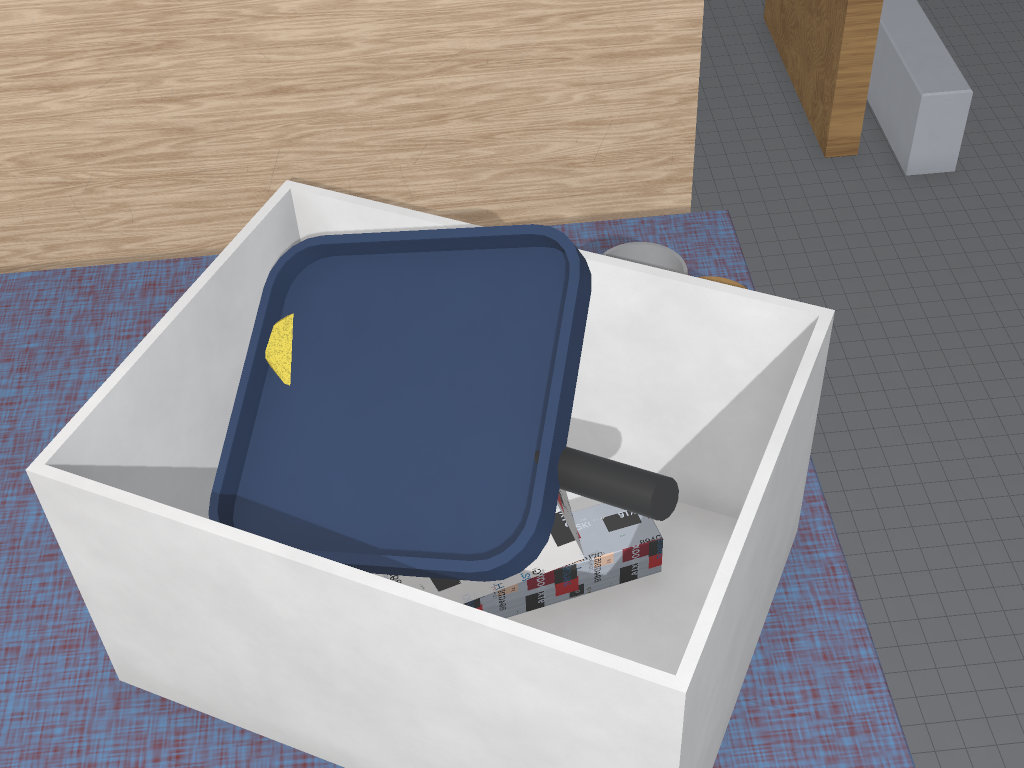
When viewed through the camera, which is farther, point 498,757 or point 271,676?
point 271,676

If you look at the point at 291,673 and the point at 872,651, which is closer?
the point at 291,673

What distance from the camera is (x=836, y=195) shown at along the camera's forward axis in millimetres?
2775

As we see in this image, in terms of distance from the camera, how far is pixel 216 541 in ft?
2.43

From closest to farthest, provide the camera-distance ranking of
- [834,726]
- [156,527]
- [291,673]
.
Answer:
[156,527], [291,673], [834,726]

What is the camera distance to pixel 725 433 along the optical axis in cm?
95.0

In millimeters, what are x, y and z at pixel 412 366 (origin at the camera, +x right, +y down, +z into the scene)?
(-63, -11, 845)

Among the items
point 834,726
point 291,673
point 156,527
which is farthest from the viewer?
point 834,726

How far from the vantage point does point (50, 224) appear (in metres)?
1.48

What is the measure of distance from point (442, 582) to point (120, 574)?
0.20 meters

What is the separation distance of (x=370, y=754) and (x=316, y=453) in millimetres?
193

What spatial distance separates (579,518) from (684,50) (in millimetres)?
631

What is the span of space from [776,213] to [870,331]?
38.3 cm

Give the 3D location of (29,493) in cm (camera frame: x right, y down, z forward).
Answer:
(-38.1, 8.6, 105.9)

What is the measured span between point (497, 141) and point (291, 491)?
0.70 m

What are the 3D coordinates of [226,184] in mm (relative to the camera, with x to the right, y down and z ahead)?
(-311, -217, 1459)

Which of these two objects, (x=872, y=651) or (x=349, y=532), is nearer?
(x=349, y=532)

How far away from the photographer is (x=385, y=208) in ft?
3.08

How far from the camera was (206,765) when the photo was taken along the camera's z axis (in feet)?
2.89

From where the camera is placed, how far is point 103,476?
0.84 meters

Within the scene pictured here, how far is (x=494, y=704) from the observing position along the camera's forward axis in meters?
0.74

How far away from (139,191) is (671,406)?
0.76 m

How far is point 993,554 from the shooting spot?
2.11m
